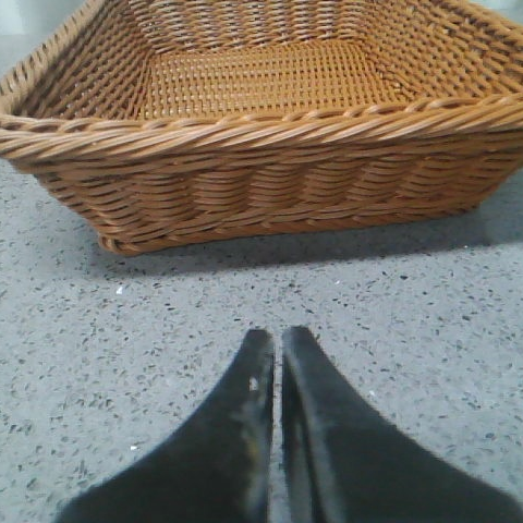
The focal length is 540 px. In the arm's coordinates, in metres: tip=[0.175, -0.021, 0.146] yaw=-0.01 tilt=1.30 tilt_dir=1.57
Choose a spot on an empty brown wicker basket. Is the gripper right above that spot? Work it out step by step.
Empty brown wicker basket: at (286, 163)
Going straight down, the gripper lands at: (271, 498)
Error right in the picture ≈ 0.006 m
Error up in the picture ≈ 0.097 m
Picture right, in the arm's axes = (cos(yaw), sin(yaw)) = (cos(-0.01), sin(-0.01)) = (1.000, -0.010)
Picture up, in the arm's axes = (-sin(yaw), cos(yaw)) = (0.010, 1.000)
Move = error right × picture right + error up × picture up = 0.006 × (1.000, -0.010) + 0.097 × (0.010, 1.000) = (0.007, 0.097) m
Goal = tip + move = (0.175, -0.021) + (0.007, 0.097) = (0.182, 0.076) m
Length of the move = √(0.007² + 0.097²) = 0.097 m
Lined up (within 0.02 m)? 0.097 ≥ 0.02, so no
